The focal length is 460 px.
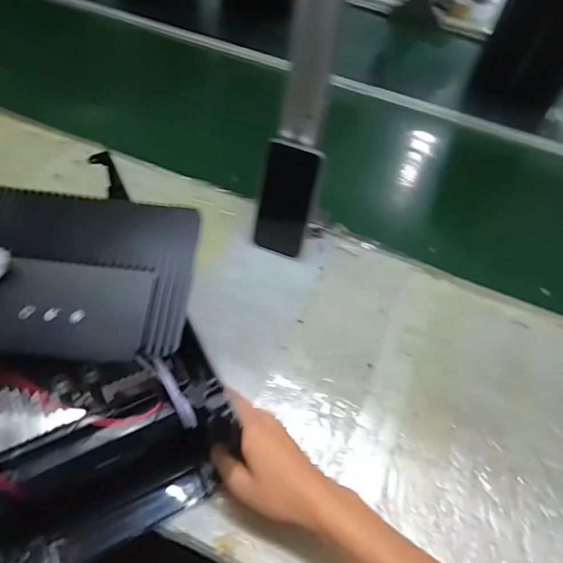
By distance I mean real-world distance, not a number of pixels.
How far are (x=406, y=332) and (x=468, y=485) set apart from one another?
0.17m

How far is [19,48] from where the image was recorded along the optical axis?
201.3 centimetres

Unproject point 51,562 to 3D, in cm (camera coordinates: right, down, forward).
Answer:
(-18.6, 22.8, 37.0)

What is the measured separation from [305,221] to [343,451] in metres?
0.27

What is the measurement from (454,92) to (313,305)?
3.091ft

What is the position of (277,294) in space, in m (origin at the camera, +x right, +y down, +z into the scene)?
(-0.005, 0.016, 0.575)

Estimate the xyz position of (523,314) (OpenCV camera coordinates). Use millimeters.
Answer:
(309, 42, 584)

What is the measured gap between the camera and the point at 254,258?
601 mm

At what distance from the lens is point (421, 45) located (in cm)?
120.1

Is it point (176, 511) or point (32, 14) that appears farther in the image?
point (32, 14)

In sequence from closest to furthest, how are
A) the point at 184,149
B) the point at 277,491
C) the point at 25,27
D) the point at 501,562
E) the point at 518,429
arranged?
the point at 277,491 < the point at 501,562 < the point at 518,429 < the point at 184,149 < the point at 25,27

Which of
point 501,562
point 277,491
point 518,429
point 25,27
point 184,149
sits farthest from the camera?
point 25,27

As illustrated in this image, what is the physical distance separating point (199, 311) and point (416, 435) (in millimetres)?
274

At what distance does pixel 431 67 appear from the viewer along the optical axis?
1213 millimetres

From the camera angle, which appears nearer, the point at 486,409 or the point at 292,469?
the point at 292,469

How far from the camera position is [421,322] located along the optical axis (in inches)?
21.92

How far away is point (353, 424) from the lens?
47.9 centimetres

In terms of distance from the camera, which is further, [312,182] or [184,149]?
[184,149]

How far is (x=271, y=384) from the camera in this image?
0.50 meters

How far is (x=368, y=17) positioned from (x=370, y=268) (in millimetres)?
951

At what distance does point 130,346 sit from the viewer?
334mm

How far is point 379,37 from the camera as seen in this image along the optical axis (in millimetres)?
1245

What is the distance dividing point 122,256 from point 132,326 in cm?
6.7
